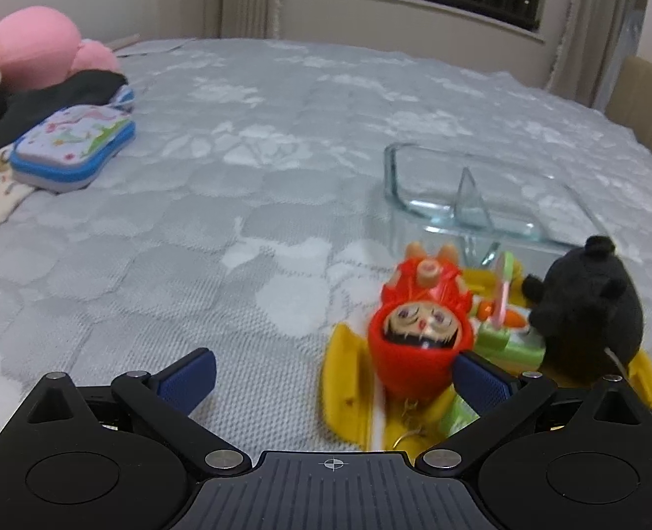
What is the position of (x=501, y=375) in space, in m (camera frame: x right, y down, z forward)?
(0.056, 0.035, 0.105)

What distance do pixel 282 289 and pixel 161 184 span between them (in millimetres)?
185

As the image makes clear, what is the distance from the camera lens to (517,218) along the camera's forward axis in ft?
1.137

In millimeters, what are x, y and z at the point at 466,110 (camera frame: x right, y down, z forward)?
(275, -302, 646)

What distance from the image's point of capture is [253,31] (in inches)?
69.38

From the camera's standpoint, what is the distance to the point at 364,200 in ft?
1.090

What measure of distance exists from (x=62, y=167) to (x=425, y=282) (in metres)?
0.349

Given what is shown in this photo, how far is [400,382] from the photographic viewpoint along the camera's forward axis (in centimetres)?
16.1

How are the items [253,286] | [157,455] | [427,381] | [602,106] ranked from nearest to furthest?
[157,455] → [427,381] → [253,286] → [602,106]

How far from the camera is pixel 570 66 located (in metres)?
1.563

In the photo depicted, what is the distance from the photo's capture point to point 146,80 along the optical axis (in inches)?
25.30

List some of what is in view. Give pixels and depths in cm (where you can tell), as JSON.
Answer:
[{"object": "blue-rimmed pencil case", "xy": [71, 149], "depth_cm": 30.5}, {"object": "yellow lid", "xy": [346, 381], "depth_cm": 17.8}, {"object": "pink plush", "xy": [29, 50]}, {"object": "black plush", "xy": [587, 311], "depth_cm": 16.2}, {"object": "grey quilted mattress", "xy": [243, 193], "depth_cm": 32.3}, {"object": "clear glass container", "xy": [475, 205]}]

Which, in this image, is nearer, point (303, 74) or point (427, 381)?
point (427, 381)

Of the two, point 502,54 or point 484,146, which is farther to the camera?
point 502,54

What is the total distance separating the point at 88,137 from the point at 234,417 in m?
0.342

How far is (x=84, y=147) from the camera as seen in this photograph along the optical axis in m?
0.315

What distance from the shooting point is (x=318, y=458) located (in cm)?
6.2

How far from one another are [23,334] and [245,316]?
155 millimetres
